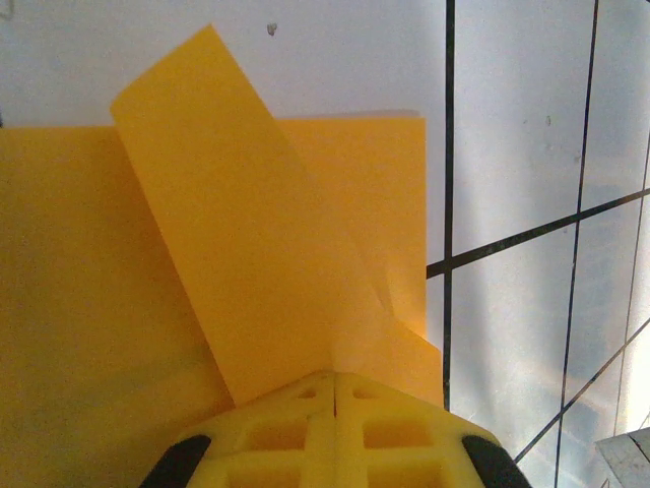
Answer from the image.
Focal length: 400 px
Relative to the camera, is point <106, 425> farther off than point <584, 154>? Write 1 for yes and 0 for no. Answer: 0
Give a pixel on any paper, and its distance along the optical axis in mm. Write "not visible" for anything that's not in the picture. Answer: <102, 305>, 61 mm
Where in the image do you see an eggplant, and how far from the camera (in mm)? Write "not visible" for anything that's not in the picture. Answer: not visible
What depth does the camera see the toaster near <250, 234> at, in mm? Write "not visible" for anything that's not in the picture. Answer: not visible
